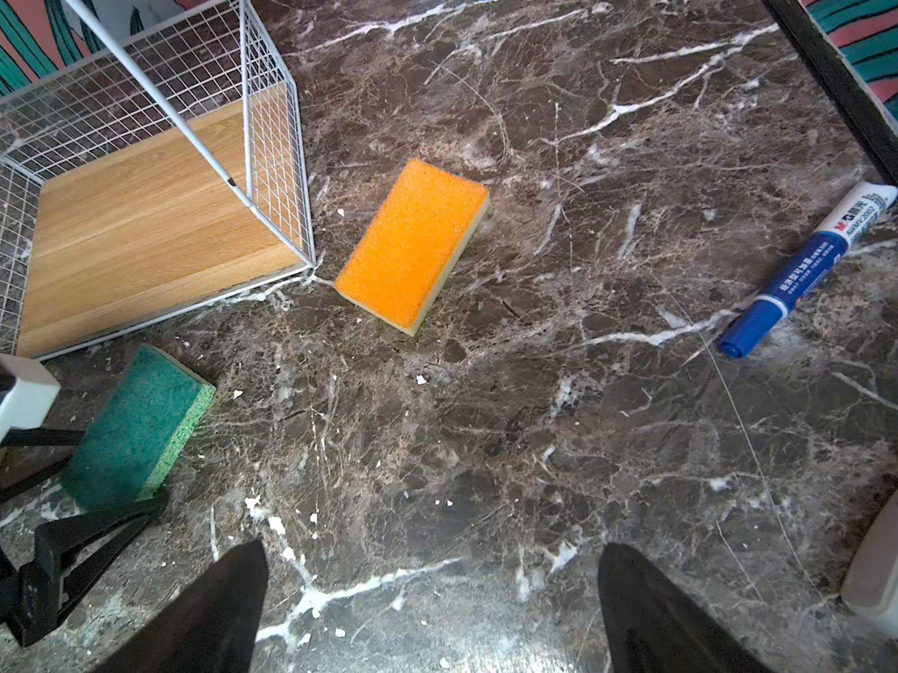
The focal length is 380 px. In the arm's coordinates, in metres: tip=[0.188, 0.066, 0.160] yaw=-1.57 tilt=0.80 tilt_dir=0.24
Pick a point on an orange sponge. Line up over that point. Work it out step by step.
Orange sponge: pixel (406, 256)
Going straight down, the gripper lands at: (484, 510)
Offset right in the picture ≈ -0.046 m
Offset up in the picture ≈ 0.163 m
Picture right, in the arm's axes = (cos(yaw), sin(yaw)) = (cos(-1.57), sin(-1.57)) = (0.001, -1.000)
Picture up, in the arm's axes = (-sin(yaw), cos(yaw)) = (1.000, 0.001)
Move = offset right * picture right + offset up * picture up = -0.046 * (0.001, -1.000) + 0.163 * (1.000, 0.001) = (0.163, 0.046) m
Target = tip + move = (0.188, 0.066) + (0.163, 0.046) = (0.351, 0.112) m
Distance to move = sqrt(0.163^2 + 0.046^2) = 0.169 m
Already lined up (within 0.02 m)? 0.169 >= 0.02, so no
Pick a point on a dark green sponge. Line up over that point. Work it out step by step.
Dark green sponge: pixel (136, 438)
Going straight down, the gripper lands at: (484, 510)
Offset right in the picture ≈ -0.256 m
Offset up in the picture ≈ 0.047 m
Picture right, in the arm's axes = (cos(yaw), sin(yaw)) = (cos(-1.57), sin(-1.57)) = (0.001, -1.000)
Picture up, in the arm's axes = (-sin(yaw), cos(yaw)) = (1.000, 0.001)
Move = offset right * picture right + offset up * picture up = -0.256 * (0.001, -1.000) + 0.047 * (1.000, 0.001) = (0.047, 0.256) m
Target = tip + move = (0.188, 0.066) + (0.047, 0.256) = (0.235, 0.322) m
Distance to move = sqrt(0.047^2 + 0.256^2) = 0.260 m
Already lined up (within 0.02 m)? 0.260 >= 0.02, so no
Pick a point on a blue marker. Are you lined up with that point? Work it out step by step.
Blue marker: pixel (869, 199)
Going straight down, the gripper lands at: (484, 510)
Offset right in the picture ≈ 0.234 m
Offset up in the picture ≈ 0.161 m
Picture right, in the arm's axes = (cos(yaw), sin(yaw)) = (cos(-1.57), sin(-1.57)) = (0.001, -1.000)
Picture up, in the arm's axes = (-sin(yaw), cos(yaw)) = (1.000, 0.001)
Move = offset right * picture right + offset up * picture up = 0.234 * (0.001, -1.000) + 0.161 * (1.000, 0.001) = (0.161, -0.234) m
Target = tip + move = (0.188, 0.066) + (0.161, -0.234) = (0.349, -0.168) m
Distance to move = sqrt(0.161^2 + (-0.234)^2) = 0.284 m
Lined up (within 0.02 m)? 0.284 >= 0.02, so no
